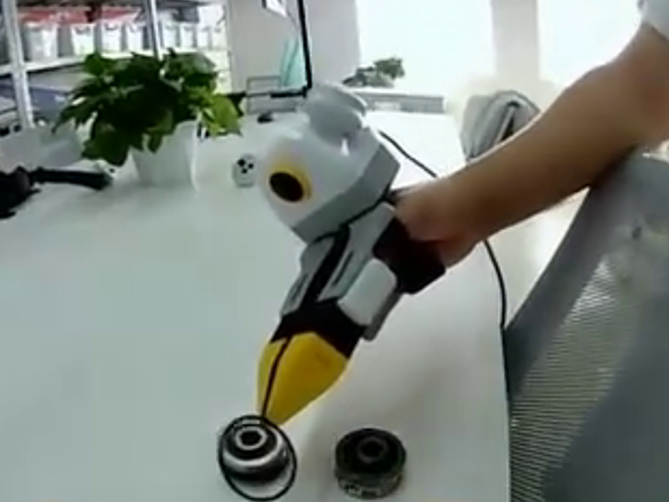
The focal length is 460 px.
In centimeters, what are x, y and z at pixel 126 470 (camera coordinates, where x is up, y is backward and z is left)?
(-13.8, -24.2, 12.9)

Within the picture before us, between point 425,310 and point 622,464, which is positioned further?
point 425,310

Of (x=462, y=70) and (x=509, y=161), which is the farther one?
(x=462, y=70)

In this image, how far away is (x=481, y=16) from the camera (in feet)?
16.202

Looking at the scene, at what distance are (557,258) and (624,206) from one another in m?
0.082

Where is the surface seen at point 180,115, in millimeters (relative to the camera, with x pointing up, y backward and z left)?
(272, -833, 291)

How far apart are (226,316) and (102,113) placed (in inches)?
23.51

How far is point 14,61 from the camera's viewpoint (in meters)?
1.873

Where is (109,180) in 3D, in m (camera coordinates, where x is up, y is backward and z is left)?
(0.171, -0.938, 0.502)

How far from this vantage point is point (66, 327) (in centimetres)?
39.4

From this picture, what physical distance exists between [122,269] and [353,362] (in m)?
0.331

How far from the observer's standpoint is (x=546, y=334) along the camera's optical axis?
35.8 cm

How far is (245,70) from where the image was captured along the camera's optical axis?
5.591 m

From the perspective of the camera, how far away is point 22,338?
377mm

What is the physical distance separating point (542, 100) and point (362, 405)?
5900 millimetres

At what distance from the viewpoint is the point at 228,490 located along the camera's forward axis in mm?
235

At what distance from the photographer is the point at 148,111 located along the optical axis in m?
0.789

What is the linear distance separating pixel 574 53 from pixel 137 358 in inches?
240.03

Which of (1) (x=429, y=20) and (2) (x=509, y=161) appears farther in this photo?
(1) (x=429, y=20)

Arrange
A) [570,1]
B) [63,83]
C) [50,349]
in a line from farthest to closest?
[570,1] → [63,83] → [50,349]

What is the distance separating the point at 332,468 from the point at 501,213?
210mm

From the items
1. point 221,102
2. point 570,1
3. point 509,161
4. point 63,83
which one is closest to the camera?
point 509,161

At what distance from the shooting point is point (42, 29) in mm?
2114
